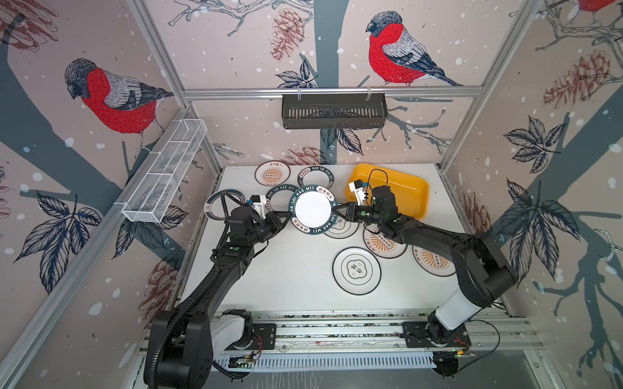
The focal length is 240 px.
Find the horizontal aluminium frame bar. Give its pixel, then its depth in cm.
(186, 90), 93.5 cm
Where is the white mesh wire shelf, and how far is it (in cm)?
(150, 201), 70.6 cm
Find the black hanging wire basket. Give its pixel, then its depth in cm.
(299, 112), 94.6 cm
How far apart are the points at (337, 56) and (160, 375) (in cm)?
99.4
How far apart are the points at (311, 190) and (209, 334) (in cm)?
52.9
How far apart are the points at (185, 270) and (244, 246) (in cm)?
47.4
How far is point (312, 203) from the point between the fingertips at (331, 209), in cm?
7.2
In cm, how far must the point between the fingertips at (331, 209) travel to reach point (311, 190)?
10.1
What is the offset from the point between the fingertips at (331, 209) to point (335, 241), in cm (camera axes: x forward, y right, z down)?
10.7, 2.2, 14.1
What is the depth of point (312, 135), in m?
1.145
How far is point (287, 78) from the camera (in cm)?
93.0
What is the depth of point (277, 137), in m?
1.136
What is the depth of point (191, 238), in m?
1.024
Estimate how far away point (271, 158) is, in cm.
123.5
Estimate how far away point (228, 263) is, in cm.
57.3
